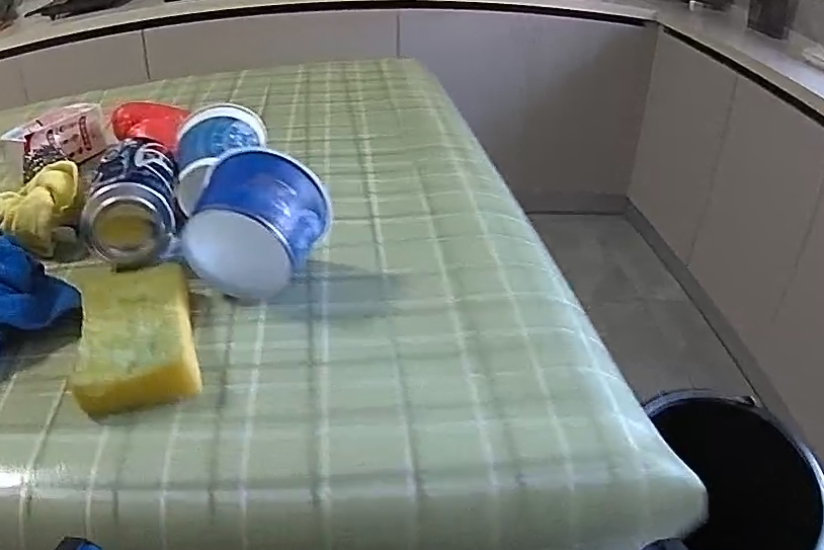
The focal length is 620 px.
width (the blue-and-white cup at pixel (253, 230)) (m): 0.07
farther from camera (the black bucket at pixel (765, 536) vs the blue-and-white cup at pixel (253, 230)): black bucket
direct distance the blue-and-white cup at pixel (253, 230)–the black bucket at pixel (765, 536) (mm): 591
